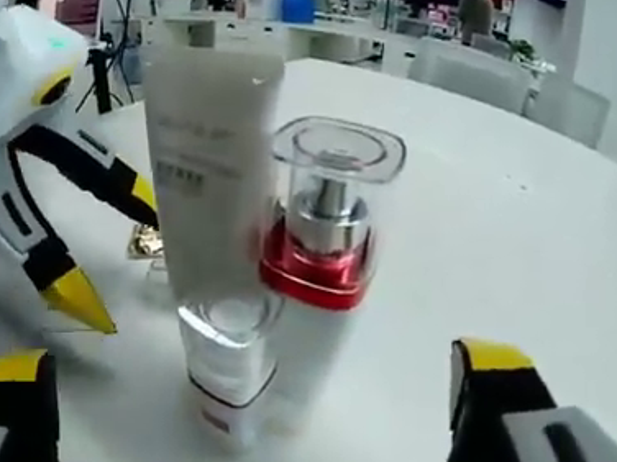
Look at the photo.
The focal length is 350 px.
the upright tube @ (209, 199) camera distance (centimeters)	11
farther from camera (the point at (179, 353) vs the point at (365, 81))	point at (365, 81)
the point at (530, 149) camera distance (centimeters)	63
